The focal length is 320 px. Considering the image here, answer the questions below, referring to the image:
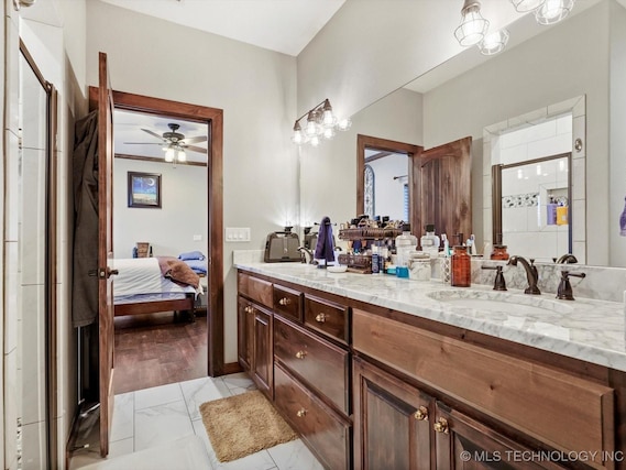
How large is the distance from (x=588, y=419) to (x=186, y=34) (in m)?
3.17

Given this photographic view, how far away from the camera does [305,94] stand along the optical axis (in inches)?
115

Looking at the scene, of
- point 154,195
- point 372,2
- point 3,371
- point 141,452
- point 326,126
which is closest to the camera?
point 3,371

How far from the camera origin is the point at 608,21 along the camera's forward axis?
1.07 metres

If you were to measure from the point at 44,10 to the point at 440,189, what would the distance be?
2031mm

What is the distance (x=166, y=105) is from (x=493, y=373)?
2681 millimetres

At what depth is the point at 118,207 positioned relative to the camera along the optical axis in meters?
6.08

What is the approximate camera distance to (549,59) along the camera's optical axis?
1.23 m

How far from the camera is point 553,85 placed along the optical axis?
1212 mm

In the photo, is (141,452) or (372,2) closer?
(141,452)

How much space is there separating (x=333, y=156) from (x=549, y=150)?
1527 millimetres

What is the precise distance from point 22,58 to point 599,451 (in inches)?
81.5

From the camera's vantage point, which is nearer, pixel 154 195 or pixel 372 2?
pixel 372 2

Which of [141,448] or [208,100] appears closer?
[141,448]

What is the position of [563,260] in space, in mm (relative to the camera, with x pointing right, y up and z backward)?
(892, -90, -1164)

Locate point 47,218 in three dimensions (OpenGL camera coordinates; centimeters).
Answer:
(-125, 8, -150)

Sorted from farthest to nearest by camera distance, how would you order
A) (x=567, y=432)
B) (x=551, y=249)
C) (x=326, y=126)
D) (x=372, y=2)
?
(x=326, y=126) → (x=372, y=2) → (x=551, y=249) → (x=567, y=432)

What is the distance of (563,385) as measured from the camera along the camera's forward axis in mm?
638

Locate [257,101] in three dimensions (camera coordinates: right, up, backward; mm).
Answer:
(-492, 1184, -2863)

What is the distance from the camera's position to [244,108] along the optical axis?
9.16ft

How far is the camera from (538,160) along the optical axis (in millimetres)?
1266

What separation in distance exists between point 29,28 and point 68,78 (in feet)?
0.96

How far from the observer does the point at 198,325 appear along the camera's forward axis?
409 centimetres
